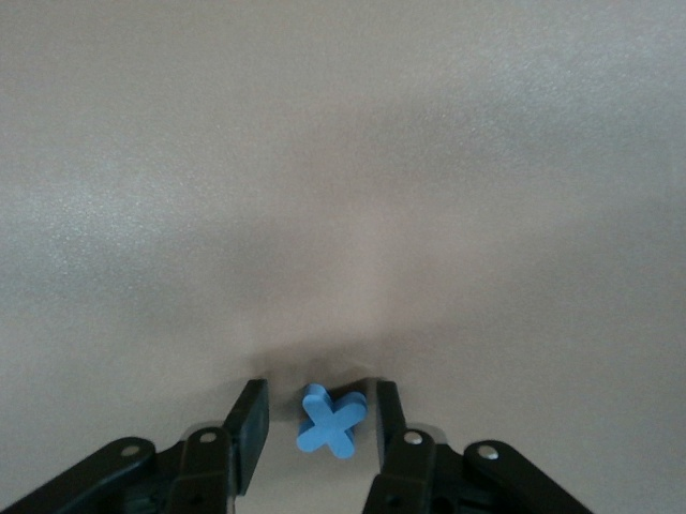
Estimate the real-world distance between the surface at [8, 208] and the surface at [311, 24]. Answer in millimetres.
It comes to 123 millimetres.
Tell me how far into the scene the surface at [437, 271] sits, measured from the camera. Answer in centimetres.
Its depth is about 15.0 centimetres.
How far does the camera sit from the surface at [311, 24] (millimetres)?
Somewhere near 134 millimetres.
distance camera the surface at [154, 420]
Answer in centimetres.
Depth: 16.1 centimetres.
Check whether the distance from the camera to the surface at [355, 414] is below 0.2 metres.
Yep
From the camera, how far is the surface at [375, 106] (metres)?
I'd say 0.139 metres.
